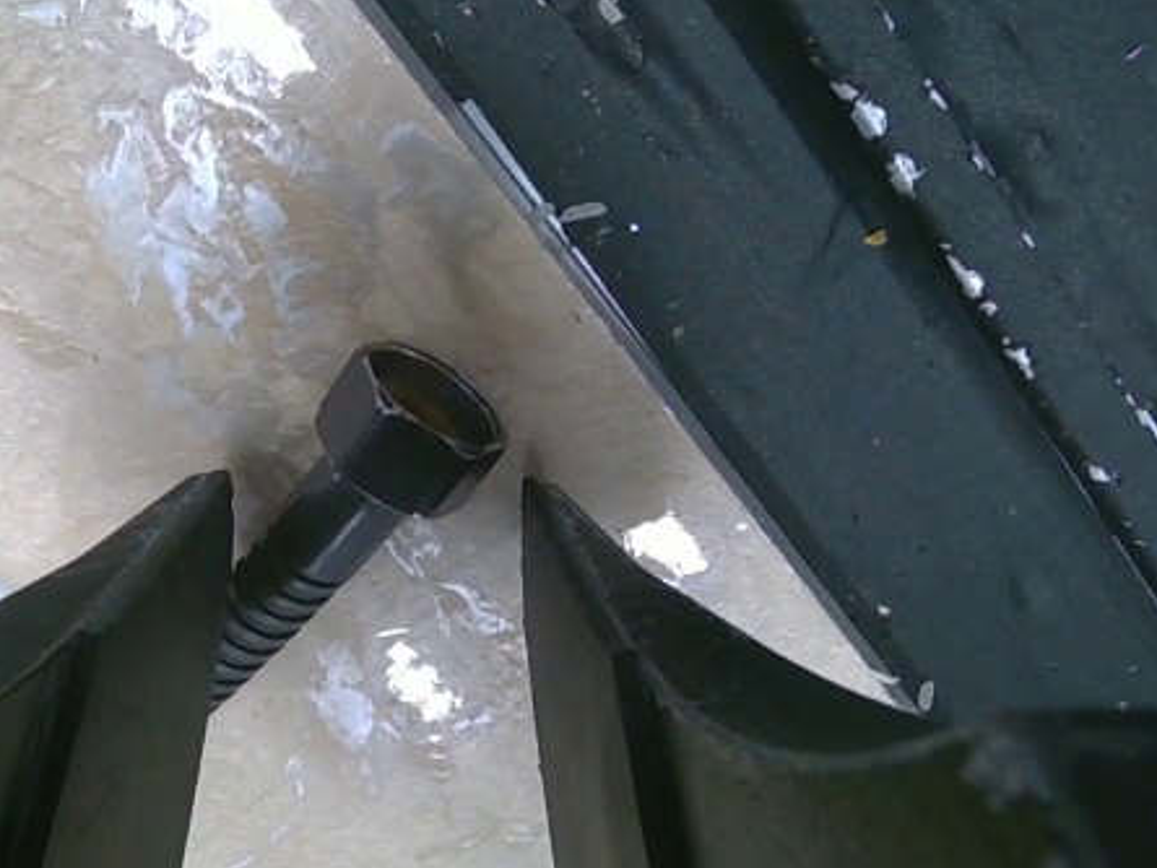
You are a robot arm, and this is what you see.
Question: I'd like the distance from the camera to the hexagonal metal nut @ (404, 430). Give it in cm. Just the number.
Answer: 12.8

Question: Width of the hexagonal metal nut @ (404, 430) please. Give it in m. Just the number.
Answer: 0.023

